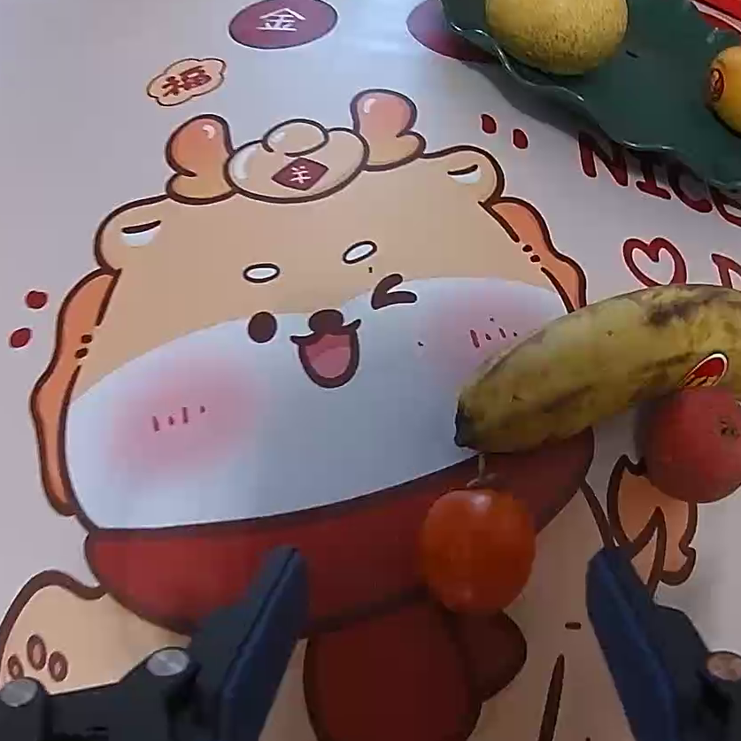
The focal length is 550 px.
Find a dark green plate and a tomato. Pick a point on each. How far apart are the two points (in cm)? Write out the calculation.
Dark green plate: at (643, 96), depth: about 23.2 cm
Tomato: at (475, 536), depth: about 11.9 cm
Gap across the image: about 21.6 cm
Depth gap = 23.2 - 11.9 = 11.3 cm
Total distance = sqrt(gap across the image^2 + depth gap^2) = sqrt(21.6^2 + 11.3^2) = 24.4 cm
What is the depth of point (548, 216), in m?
0.190
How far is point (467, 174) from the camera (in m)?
0.190
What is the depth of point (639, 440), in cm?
16.3
